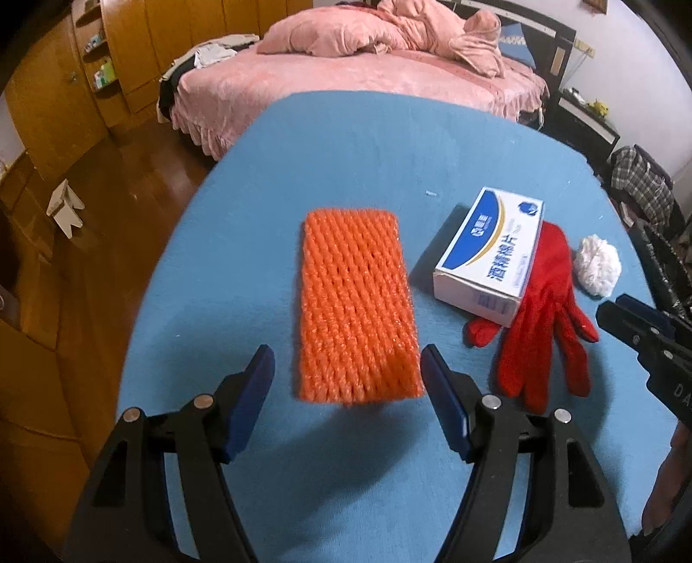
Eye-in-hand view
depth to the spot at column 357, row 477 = 117 mm
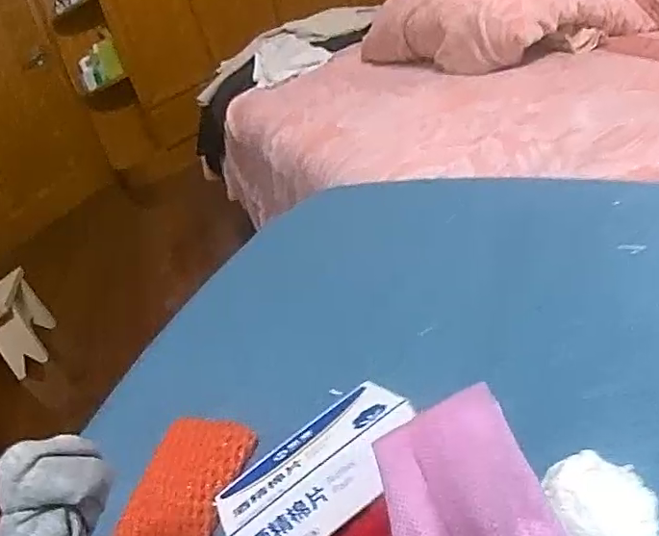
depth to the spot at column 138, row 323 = 1793 mm
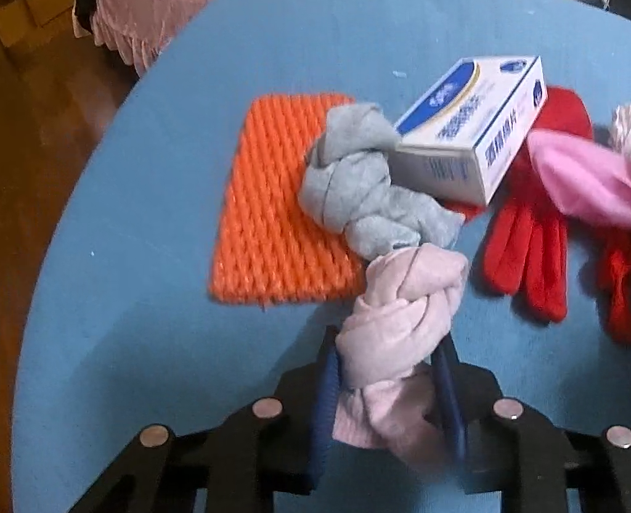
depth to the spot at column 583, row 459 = 54 mm
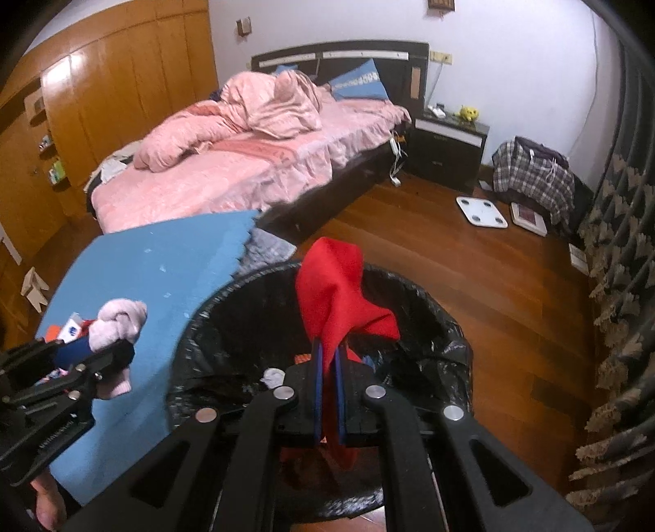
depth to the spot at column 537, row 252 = 1084 mm
